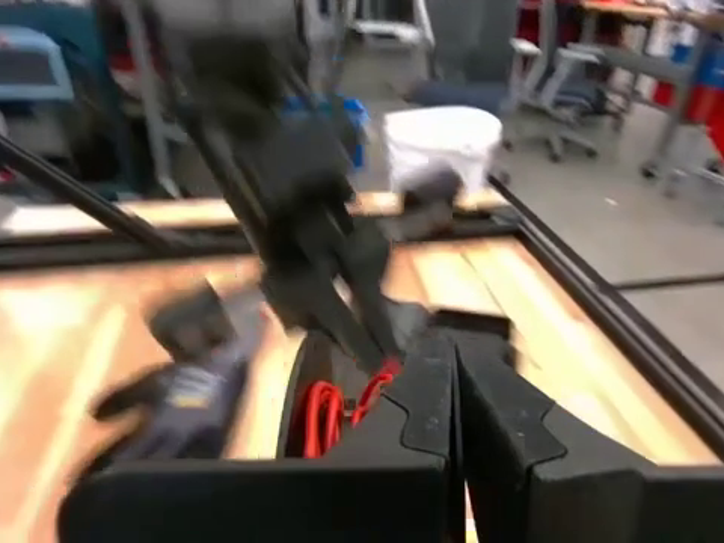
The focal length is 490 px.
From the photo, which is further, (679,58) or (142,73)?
(679,58)

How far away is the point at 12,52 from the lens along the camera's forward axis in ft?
6.399

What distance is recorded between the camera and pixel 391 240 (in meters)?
0.270

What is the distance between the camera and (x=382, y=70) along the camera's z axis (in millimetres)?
4869

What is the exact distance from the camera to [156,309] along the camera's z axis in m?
0.238

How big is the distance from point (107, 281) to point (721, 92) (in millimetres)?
3315

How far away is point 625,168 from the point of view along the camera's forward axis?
3304 millimetres

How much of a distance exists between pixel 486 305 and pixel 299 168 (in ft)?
1.342

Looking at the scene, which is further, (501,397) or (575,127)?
(575,127)

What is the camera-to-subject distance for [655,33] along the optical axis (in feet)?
10.569

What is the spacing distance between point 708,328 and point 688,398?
171.8 cm

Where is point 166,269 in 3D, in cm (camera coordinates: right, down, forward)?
(-24.3, -0.3, 63.5)

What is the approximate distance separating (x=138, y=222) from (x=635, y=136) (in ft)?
14.032

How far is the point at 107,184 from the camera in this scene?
2.377 m

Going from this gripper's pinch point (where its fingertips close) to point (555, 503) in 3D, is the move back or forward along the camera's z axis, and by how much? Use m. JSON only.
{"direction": "back", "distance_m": 0.057}

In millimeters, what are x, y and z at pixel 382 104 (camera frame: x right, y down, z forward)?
(178, -1391, 4081)

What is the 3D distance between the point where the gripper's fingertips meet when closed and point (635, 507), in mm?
71

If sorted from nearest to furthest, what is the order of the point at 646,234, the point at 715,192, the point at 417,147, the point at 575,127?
1. the point at 417,147
2. the point at 646,234
3. the point at 715,192
4. the point at 575,127

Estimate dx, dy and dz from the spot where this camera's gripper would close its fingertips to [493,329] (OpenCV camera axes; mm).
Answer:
(125, 45, 419)

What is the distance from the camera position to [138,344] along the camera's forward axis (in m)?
0.515

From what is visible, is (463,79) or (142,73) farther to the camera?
(463,79)

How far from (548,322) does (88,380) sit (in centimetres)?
47.6

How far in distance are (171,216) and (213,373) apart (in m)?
0.369

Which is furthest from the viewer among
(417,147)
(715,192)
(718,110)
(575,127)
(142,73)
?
(575,127)

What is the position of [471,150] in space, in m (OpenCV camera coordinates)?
(0.398, -0.439, 1.739)

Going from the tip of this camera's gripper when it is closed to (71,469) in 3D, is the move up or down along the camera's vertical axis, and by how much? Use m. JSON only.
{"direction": "down", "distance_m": 0.132}

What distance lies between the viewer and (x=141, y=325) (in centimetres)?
54.2
